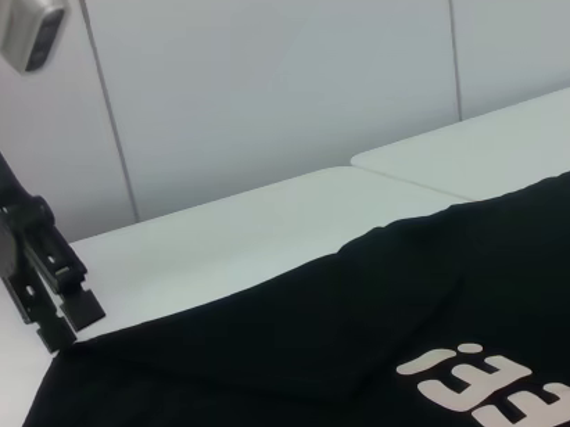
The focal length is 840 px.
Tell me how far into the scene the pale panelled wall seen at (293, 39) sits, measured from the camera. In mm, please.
The depth is 905 mm.
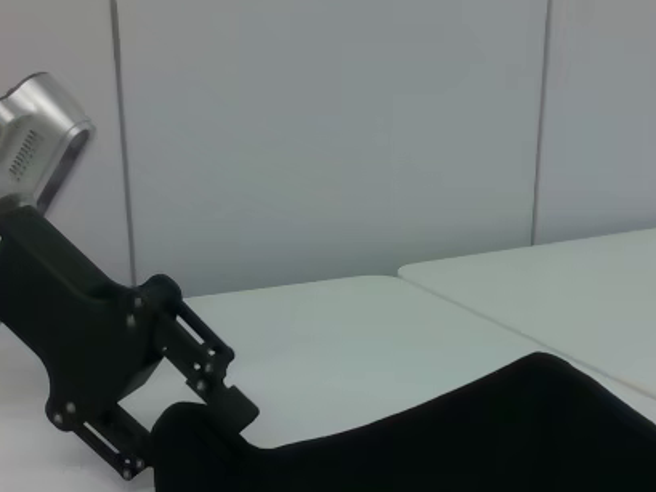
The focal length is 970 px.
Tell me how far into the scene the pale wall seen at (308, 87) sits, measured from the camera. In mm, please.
The depth is 861 mm.
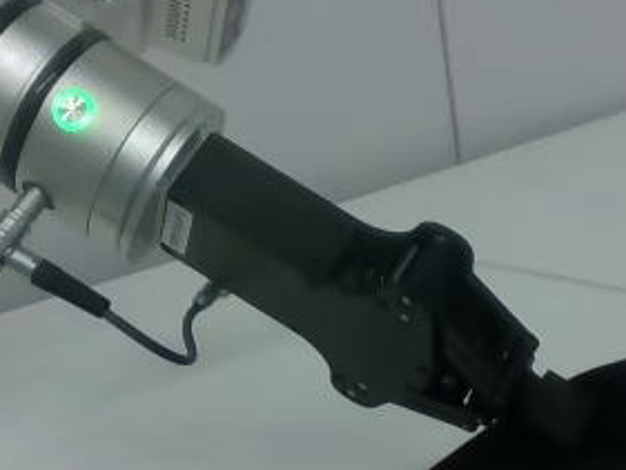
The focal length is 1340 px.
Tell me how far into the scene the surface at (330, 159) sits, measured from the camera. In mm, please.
The depth is 1028 mm.
